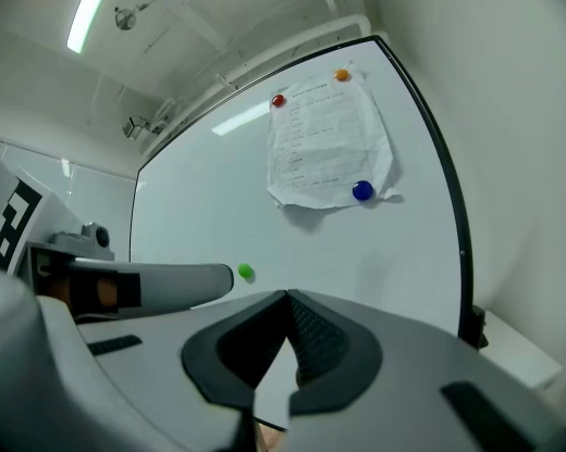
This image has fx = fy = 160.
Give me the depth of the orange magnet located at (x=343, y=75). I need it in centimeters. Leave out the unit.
23.5
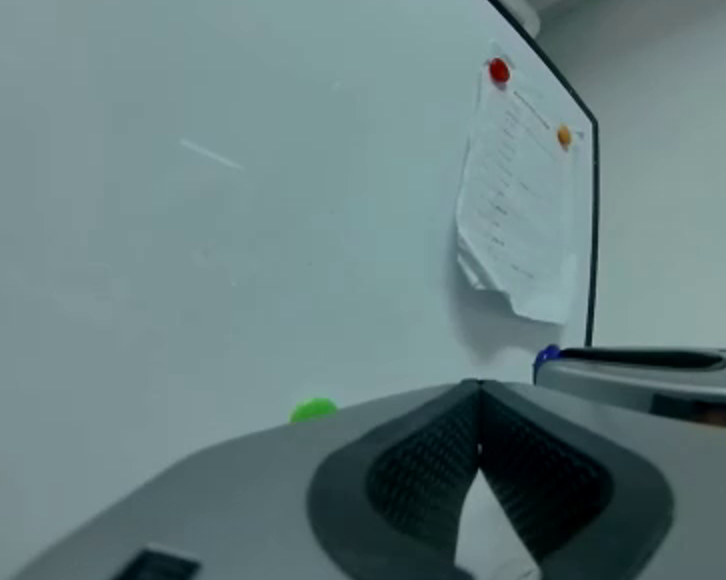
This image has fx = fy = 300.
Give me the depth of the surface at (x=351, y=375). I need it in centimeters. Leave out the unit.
20.0
